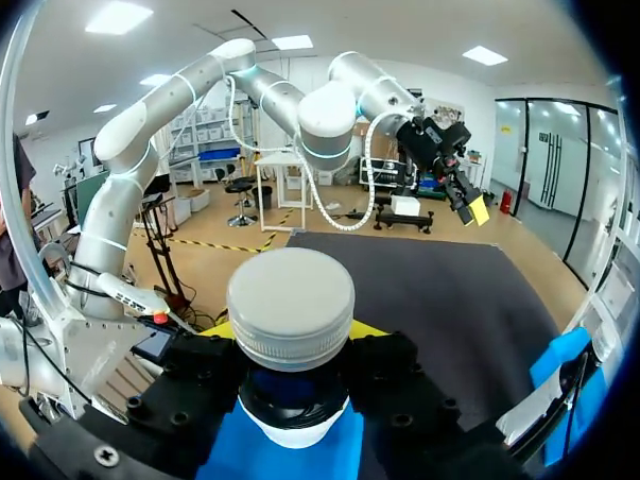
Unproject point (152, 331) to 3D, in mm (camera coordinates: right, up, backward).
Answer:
(-665, -376, -660)

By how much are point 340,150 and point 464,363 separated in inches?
16.70

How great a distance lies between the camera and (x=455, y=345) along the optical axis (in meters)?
0.293

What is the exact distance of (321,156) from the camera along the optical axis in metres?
0.401

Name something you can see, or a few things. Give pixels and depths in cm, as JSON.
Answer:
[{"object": "cap", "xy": [291, 306], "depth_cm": 6.9}]

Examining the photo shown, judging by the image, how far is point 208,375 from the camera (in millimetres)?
61

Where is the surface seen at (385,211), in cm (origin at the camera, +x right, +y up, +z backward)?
(74.9, 31.7, -246.9)

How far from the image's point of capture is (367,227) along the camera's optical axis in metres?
2.469

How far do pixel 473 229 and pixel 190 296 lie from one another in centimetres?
322.0

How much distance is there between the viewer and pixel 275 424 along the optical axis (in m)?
0.076

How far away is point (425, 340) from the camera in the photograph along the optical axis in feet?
1.021

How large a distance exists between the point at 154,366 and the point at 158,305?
50.2 cm

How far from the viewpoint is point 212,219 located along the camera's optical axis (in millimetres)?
2508

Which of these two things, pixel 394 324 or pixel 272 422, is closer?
pixel 272 422

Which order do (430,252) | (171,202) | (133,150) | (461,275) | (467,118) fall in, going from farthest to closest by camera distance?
(467,118) > (171,202) > (430,252) > (461,275) > (133,150)

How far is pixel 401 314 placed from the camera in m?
0.365

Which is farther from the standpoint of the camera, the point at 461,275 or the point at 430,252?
the point at 430,252

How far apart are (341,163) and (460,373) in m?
0.438
